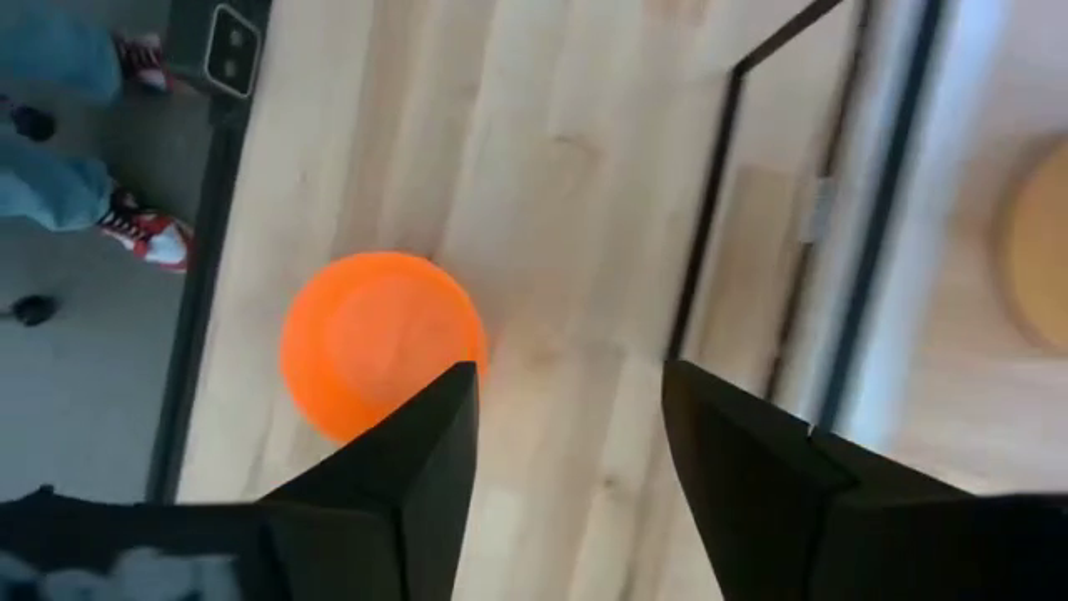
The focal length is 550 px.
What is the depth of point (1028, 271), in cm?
21.8
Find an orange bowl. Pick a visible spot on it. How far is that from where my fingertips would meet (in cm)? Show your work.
Where the fingertips would meet: at (584, 394), depth ≈ 10.9 cm
Orange bowl: at (384, 324), depth ≈ 35.6 cm
Ahead = object depth − fingertip depth = 35.6 − 10.9 = 24.7 cm
Right of the fingertips ≈ -10.7 cm
Down from the fingertips ≈ -0.3 cm
Distance = √(ahead² + right² + down²) = √(24.7² + (-10.7)² + (-0.3)²) = 26.9 cm
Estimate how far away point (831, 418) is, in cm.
21.9
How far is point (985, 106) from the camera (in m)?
0.213
